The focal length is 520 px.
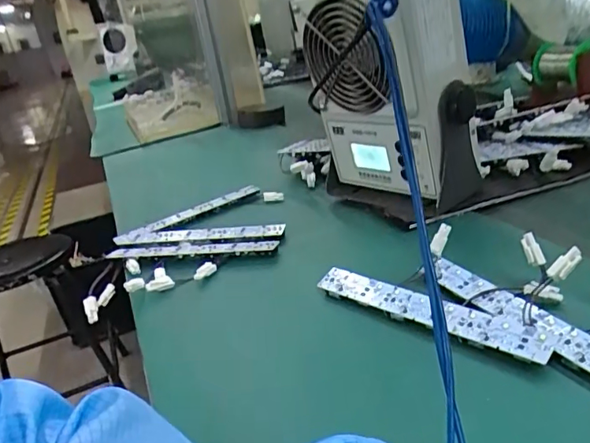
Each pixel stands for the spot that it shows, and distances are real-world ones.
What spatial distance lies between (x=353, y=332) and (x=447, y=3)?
0.328 metres

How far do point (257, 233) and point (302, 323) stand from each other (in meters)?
0.111

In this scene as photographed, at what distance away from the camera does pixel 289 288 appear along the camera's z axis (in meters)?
0.517

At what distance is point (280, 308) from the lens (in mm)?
521

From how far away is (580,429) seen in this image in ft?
0.964

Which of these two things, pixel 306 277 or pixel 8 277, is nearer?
pixel 306 277

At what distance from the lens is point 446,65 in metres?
0.506

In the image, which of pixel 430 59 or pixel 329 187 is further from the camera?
pixel 329 187

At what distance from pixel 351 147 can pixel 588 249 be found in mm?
279

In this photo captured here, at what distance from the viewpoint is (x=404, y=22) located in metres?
0.422

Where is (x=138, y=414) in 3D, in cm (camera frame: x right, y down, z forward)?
(-8.0, 9.8, 26.7)

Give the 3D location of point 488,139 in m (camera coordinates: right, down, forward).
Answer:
(0.279, -0.119, 0.738)

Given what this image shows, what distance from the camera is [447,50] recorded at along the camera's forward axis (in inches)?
19.48

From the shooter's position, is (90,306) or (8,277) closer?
(90,306)

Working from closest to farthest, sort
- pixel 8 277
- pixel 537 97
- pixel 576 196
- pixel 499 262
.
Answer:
pixel 499 262, pixel 576 196, pixel 537 97, pixel 8 277

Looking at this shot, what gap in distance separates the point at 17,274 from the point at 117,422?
1251mm

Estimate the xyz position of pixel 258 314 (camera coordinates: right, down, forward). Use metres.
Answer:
(-0.036, 0.093, 0.524)

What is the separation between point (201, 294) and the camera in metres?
0.517

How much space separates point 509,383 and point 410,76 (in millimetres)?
276

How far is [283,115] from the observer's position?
4.043 feet

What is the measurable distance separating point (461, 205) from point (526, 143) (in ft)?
0.698

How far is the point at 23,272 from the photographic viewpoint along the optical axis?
4.406 feet

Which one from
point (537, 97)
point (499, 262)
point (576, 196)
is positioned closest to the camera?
point (499, 262)
